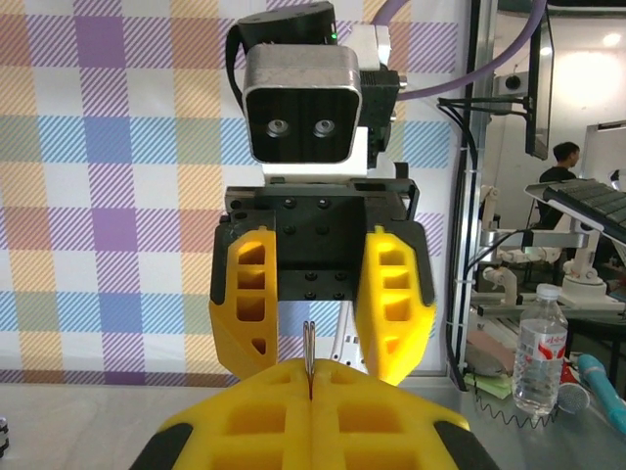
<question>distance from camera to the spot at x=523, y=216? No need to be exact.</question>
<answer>Its depth is about 3.86 meters.</answer>
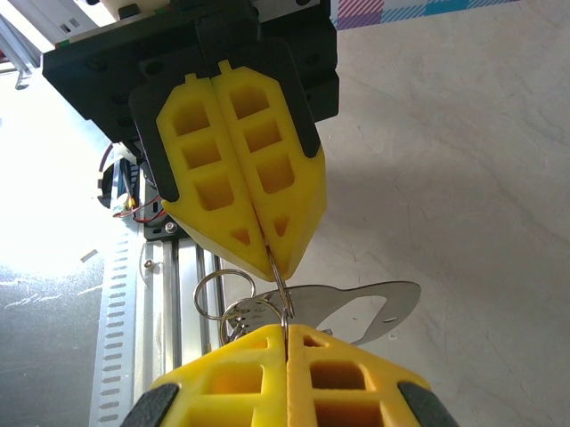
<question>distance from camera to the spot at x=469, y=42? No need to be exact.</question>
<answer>Its depth is about 0.57 meters.</answer>
